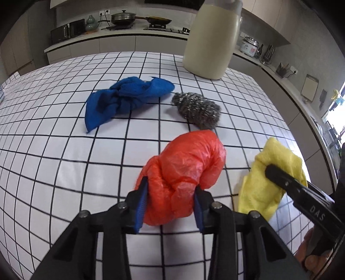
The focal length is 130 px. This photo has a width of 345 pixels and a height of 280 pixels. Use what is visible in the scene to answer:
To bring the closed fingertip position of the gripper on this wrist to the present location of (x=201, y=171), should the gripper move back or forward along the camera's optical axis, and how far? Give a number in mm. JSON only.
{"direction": "back", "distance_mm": 34}

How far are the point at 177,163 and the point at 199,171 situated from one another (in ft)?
0.058

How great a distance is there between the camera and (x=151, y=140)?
0.568 feet

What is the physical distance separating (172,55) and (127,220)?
468 millimetres

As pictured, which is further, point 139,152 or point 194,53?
point 194,53

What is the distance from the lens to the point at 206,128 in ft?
0.624

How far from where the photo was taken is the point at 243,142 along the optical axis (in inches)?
7.90

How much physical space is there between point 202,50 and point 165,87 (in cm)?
16.7

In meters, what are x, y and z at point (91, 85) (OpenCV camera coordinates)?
(-0.163, -0.131, 0.225)

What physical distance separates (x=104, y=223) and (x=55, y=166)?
0.137 m

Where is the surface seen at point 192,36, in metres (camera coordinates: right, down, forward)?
(0.059, -0.267, 0.233)

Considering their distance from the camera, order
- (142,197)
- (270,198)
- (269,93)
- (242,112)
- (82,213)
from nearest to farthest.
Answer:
(82,213), (142,197), (270,198), (242,112), (269,93)

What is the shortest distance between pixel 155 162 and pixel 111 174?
6.6cm

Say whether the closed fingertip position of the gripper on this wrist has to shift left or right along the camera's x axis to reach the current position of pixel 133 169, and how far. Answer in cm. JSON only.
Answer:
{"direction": "left", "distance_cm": 4.0}

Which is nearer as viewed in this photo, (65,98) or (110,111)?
(110,111)

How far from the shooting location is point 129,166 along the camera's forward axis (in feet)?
0.488

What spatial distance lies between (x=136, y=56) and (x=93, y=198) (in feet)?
1.306

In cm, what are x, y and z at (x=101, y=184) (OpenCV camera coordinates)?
(-7.5, 4.3, 13.1)

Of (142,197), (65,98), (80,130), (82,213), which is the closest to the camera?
(82,213)

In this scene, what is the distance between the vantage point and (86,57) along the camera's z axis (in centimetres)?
32.1

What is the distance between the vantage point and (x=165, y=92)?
201 millimetres

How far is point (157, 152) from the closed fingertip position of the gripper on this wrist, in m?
0.046

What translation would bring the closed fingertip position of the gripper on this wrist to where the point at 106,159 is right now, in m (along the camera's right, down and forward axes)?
(-0.075, -0.019, 0.018)

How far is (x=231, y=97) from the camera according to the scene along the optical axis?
274mm

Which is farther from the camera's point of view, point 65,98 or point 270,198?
point 65,98

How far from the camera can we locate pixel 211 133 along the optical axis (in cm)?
11.8

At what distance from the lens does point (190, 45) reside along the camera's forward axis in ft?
0.823
